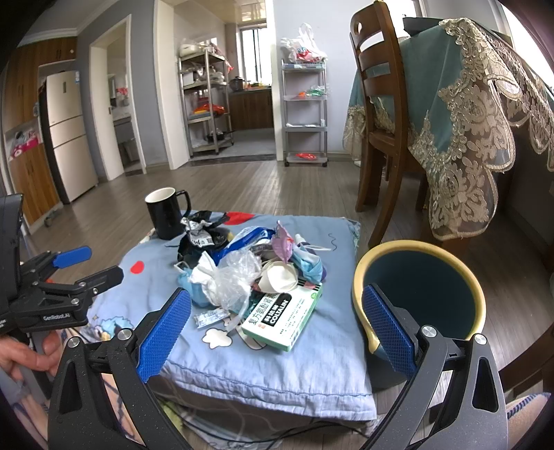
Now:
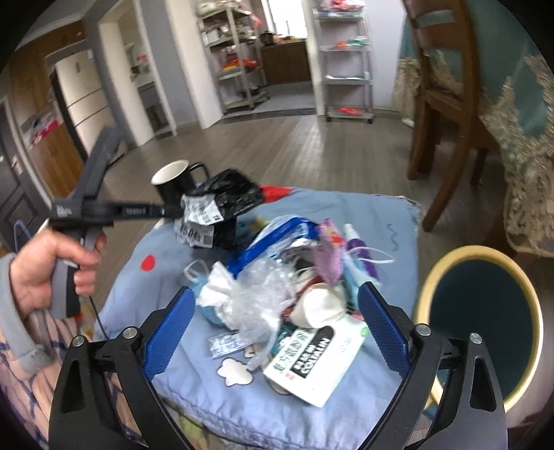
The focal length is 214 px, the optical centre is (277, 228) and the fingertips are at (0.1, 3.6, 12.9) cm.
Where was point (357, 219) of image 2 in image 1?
[305, 232]
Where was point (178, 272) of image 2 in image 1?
[166, 272]
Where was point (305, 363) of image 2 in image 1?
[272, 317]
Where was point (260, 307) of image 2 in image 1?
[237, 276]
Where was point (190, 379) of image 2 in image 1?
[180, 347]
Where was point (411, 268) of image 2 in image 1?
[348, 261]
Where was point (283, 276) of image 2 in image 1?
[252, 256]
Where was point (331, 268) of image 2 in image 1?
[284, 248]
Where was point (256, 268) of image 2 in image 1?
[233, 255]
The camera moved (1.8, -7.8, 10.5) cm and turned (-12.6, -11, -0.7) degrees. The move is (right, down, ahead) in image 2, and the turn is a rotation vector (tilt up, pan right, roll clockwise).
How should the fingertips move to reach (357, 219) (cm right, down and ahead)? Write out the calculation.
Same point in image 1: (305, 232)
Lens distortion: small
With the camera's turn undone = (305, 232) rotated by (12.6, 11, 0.7) degrees = (350, 184)
Shift in y = 184 - 219 = -35 px
Pixels from centre = 184 - 228 = -44 px
Depth = (focal length · move down - pixels from centre · move ahead) / shift = (214 · (-7.8) - (-44) · 10.5) / (-35) = (-1669.2 - (-462)) / (-35) = -1207.2 / (-35) = 34.5 cm
Right of the camera ≈ 13.5 cm
Down from the camera ≈ -1.6 cm
Offset = (right, down, depth) - fingertips = (13.5, -1.6, 34.5) - (0.1, 3.6, 12.9) = (13.4, -5.2, 21.6) cm
Between the fingers? no
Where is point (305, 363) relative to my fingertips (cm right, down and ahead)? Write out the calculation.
Same point in image 1: (272, 317)
Lens distortion: too large to triangulate
Estimated depth ≈ 18.2 cm
Right of the camera ≈ 2.8 cm
Down from the camera ≈ 13.6 cm
Offset = (right, down, depth) - fingertips = (2.8, 13.6, 18.2) - (0.1, 3.6, 12.9) = (2.7, 10.0, 5.3) cm
Between the fingers? no
